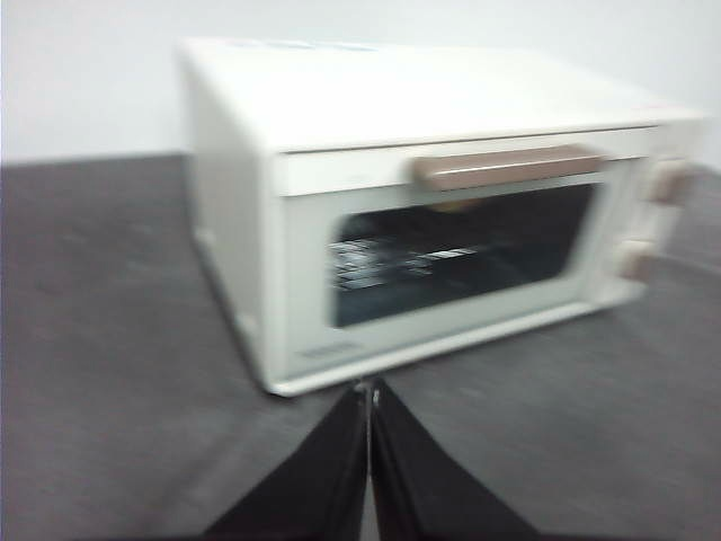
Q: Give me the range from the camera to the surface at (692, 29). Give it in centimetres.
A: roughly 88.6 cm
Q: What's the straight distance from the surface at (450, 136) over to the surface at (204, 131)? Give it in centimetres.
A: roughly 18.6 cm
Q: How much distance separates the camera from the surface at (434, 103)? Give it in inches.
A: roughly 12.8 in
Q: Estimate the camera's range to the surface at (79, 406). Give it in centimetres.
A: roughly 34.9 cm
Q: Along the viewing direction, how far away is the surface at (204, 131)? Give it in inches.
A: roughly 14.6 in
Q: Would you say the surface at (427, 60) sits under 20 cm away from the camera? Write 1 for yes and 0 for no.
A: 0
